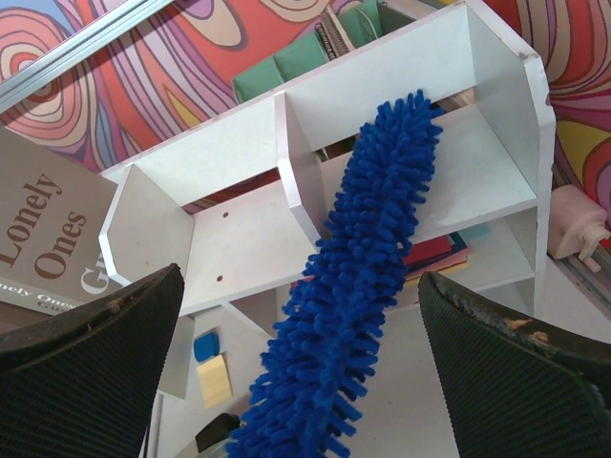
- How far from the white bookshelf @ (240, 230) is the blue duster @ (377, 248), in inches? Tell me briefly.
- approx 8.1 in
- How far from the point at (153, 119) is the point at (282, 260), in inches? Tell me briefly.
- approx 18.3 in
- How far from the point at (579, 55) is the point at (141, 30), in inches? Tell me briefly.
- approx 23.4 in
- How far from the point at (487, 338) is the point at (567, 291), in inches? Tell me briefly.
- approx 19.7 in
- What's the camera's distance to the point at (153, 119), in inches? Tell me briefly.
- Looks like 27.6 in.
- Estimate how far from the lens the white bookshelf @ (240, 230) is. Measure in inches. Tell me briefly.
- The depth is 17.8 in.
